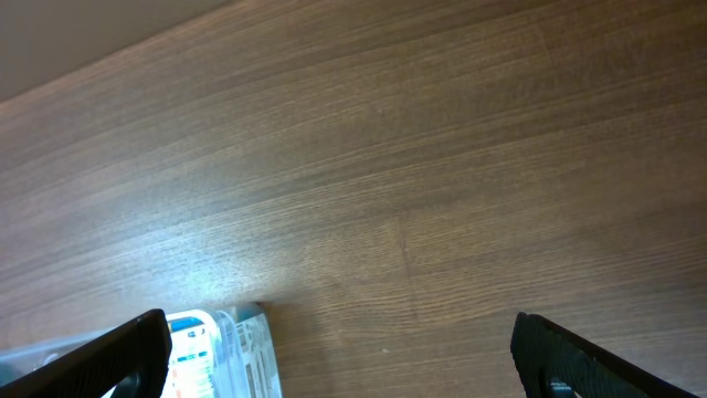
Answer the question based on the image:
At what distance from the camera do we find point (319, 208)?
35.0cm

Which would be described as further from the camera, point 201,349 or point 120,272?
point 120,272

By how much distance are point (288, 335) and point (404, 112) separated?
240 millimetres

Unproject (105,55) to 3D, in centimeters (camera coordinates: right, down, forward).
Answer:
(-29.8, -17.3, 43.2)

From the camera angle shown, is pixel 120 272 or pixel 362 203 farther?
pixel 120 272

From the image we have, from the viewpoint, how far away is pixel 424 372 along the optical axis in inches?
12.17

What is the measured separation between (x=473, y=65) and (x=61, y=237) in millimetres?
493

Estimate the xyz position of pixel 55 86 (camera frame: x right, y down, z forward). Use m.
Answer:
(-0.373, -0.140, 0.449)

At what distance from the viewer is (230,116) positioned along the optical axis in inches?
15.19

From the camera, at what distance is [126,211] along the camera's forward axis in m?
0.401

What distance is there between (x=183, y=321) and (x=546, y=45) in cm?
39.1

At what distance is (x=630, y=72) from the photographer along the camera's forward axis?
0.995 ft

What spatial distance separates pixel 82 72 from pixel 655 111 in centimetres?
61.1

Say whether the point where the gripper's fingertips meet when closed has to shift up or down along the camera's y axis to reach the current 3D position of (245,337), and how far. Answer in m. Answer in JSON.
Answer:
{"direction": "down", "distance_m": 0.082}

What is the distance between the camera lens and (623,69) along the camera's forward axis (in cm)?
30.5

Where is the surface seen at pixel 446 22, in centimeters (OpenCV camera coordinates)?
(9.4, -17.0, 34.6)

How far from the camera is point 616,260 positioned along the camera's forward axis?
0.287 m

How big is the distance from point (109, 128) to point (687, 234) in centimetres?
57.9

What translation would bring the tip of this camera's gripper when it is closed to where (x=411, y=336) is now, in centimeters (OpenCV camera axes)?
(5.4, 8.8, 22.1)

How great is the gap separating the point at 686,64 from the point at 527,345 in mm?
345

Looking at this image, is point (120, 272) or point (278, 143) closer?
point (278, 143)

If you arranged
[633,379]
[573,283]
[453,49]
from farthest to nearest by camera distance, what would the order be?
[453,49] > [573,283] > [633,379]

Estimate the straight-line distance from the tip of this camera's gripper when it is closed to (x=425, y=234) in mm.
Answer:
239

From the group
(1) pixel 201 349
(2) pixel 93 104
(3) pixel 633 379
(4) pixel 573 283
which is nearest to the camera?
(3) pixel 633 379

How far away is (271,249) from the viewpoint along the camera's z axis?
35.5 centimetres

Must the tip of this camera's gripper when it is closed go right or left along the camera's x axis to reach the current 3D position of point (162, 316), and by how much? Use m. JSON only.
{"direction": "left", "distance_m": 0.048}

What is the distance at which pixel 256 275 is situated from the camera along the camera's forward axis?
0.355m
